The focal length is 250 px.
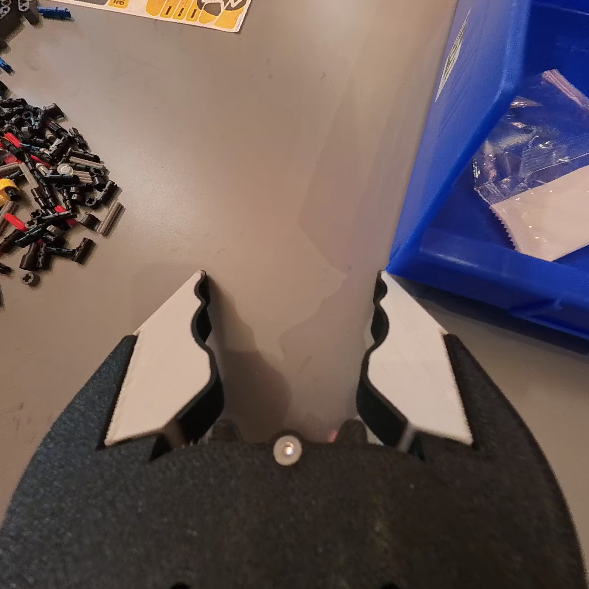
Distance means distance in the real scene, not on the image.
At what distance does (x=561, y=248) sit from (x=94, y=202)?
0.945ft

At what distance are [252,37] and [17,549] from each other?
0.963 ft

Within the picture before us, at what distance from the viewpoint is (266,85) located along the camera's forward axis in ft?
0.611

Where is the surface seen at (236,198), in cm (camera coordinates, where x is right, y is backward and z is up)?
(-3.8, -16.3, 6.3)

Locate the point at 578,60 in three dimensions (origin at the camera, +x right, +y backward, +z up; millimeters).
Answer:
(218, -190, 180)

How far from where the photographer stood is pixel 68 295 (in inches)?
5.78

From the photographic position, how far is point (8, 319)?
14.3cm

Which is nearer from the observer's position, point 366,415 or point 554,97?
point 366,415

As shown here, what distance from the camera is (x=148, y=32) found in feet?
0.650

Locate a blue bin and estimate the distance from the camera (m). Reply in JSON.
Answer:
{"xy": [462, 191], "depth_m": 0.160}

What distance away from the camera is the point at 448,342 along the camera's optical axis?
0.279ft

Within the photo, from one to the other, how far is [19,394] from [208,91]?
228 mm

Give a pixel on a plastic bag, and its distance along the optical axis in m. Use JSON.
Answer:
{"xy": [542, 178], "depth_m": 0.159}

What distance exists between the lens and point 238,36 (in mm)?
198

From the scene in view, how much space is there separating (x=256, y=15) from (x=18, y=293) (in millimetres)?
271

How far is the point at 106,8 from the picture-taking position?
0.670 ft

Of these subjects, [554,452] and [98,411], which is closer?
[98,411]

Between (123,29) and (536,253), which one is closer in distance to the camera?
(536,253)

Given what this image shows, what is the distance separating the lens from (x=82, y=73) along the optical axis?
18.8 centimetres
